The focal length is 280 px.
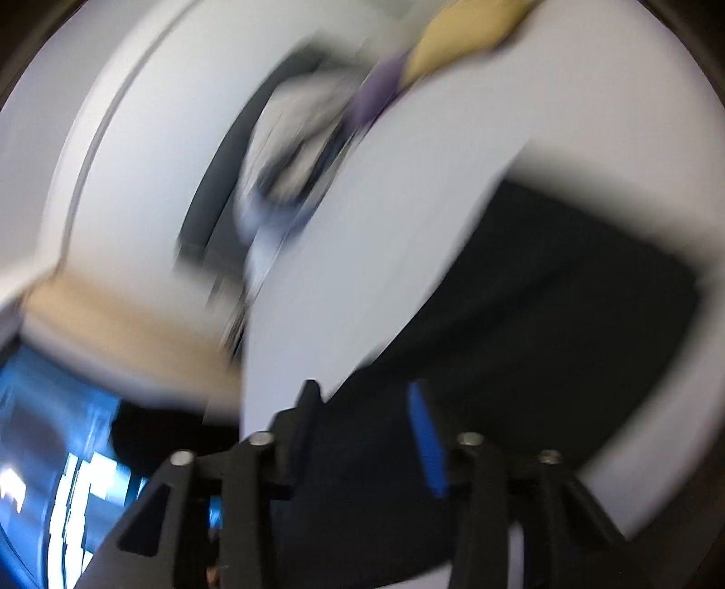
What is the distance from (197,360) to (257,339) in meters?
1.206

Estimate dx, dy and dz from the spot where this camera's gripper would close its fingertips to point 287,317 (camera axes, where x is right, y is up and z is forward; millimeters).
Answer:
(-204, 31, 608)

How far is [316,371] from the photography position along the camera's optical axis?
1.532 ft

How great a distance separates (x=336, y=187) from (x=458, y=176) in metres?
0.604

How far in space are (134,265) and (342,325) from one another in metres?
2.234

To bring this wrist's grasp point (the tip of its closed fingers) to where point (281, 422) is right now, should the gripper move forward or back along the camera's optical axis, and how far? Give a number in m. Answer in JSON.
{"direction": "back", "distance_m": 0.044}

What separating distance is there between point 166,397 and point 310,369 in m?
1.532

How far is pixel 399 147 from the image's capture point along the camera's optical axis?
1.779 ft

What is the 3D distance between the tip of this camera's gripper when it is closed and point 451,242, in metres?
0.236

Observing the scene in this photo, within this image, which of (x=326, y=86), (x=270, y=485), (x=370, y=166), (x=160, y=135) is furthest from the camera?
(x=160, y=135)

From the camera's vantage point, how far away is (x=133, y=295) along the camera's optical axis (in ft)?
5.742

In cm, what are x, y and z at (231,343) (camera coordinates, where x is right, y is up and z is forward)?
(-99.8, -21.3, 195.7)

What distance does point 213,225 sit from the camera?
1715mm

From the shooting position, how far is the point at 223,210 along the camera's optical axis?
169.1 cm

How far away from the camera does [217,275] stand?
6.083 ft

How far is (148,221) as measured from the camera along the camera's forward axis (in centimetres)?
160.5

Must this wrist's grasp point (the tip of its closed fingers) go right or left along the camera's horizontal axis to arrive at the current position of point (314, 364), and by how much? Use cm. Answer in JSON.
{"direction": "left", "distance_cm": 8.7}

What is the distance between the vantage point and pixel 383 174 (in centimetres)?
55.7

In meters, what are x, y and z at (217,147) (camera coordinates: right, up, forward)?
(-1.082, 1.250, 1.591)

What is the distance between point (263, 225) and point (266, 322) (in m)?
0.387

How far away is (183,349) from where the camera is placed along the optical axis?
180.5 centimetres

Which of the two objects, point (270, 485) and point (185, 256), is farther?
point (185, 256)

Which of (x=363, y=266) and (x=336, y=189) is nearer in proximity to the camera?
(x=363, y=266)

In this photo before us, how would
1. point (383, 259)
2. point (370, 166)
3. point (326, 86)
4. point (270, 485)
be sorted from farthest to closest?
1. point (326, 86)
2. point (370, 166)
3. point (383, 259)
4. point (270, 485)

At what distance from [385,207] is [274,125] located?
0.904 metres

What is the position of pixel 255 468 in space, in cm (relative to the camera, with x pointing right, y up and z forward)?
(-2.9, -4.2, 6.4)

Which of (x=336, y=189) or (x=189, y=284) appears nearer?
(x=336, y=189)
